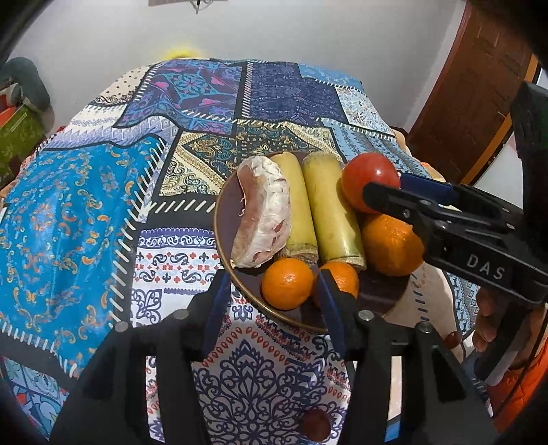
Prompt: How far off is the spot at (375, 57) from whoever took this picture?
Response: Roughly 105.8 cm.

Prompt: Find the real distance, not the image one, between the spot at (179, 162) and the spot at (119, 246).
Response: Roughly 11.8 cm.

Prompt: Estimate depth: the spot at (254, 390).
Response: Roughly 10.8 cm.

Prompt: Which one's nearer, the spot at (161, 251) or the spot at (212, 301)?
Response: The spot at (212, 301).

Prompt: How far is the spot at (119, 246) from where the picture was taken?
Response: Roughly 13.9 cm.

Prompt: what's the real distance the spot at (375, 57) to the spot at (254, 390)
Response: Roughly 178.3 cm.

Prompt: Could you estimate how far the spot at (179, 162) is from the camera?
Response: Roughly 21.5 cm.

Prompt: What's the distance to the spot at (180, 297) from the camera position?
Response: Roughly 13.5 cm.

